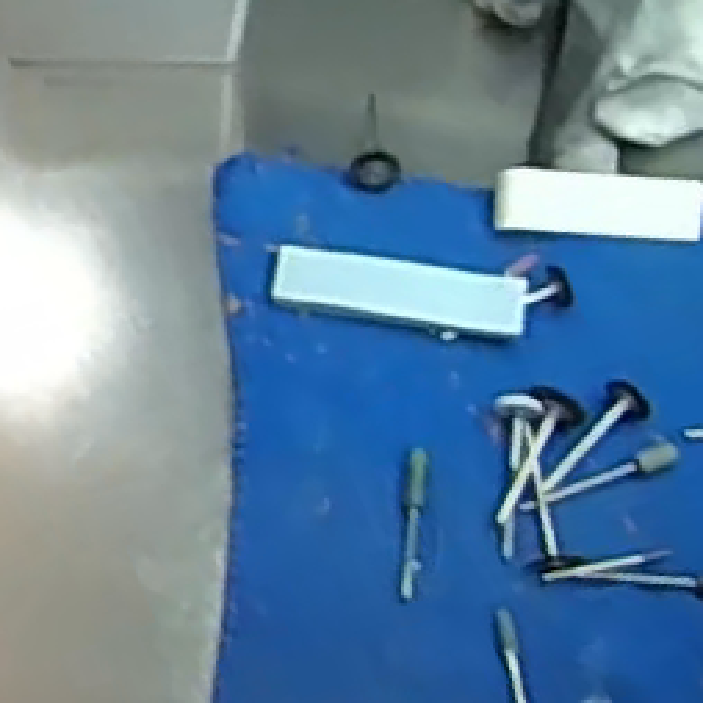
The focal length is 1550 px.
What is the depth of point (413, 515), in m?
0.441
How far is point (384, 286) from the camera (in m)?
0.471
